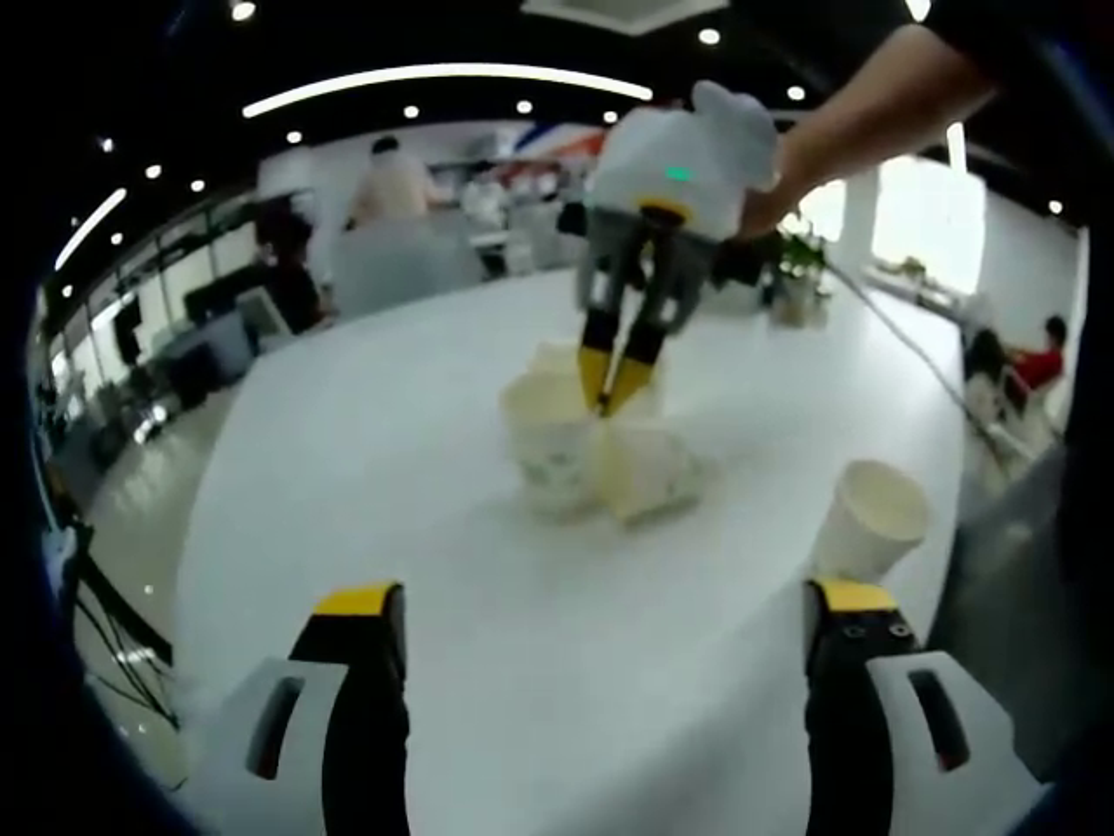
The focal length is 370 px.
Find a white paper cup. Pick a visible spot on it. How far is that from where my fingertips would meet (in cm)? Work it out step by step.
Where the fingertips would meet: at (587, 570), depth: about 12.4 cm
White paper cup: at (540, 399), depth: about 27.4 cm
Ahead = object depth - fingertip depth = 27.4 - 12.4 = 15.0 cm
Right of the fingertips: about -3.8 cm
Down from the fingertips: about -7.1 cm
Straight-line distance = sqrt(ahead^2 + right^2 + down^2) = sqrt(15.0^2 + (-3.8)^2 + (-7.1)^2) = 17.0 cm
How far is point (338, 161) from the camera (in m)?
2.755
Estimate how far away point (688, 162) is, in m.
0.124
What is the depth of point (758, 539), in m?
0.263
